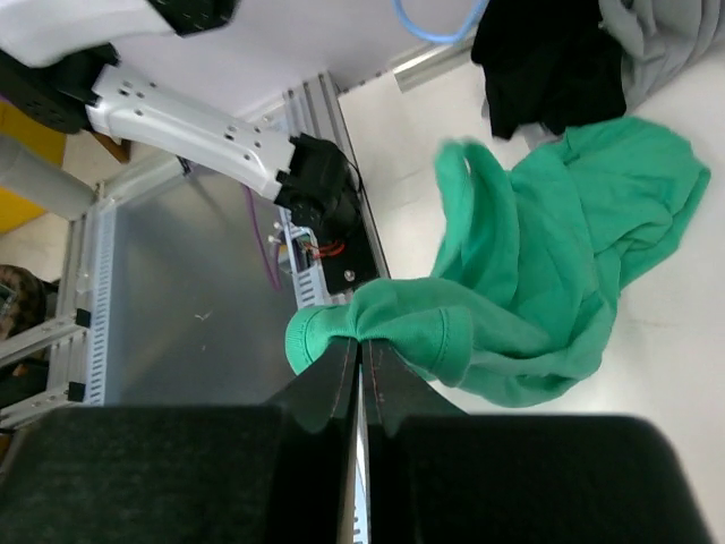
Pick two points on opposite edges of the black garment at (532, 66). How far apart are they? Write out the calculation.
Physical size ≈ 14.1 cm
Opposite edges: (484, 70), (620, 60)
Apparent size = √((620 - 484)² + (70 - 60)²) = 136 px
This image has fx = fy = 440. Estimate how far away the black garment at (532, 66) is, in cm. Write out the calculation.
Depth = focal length · physical size / apparent size = 440 · 14.1 / 136 = 45.6 cm
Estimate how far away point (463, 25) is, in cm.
70.3
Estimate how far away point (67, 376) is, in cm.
69.1
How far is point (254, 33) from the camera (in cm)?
66.6
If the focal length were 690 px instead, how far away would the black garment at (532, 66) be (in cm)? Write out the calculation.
Depth = focal length · physical size / apparent size = 690 · 14.1 / 136 = 71.5 cm
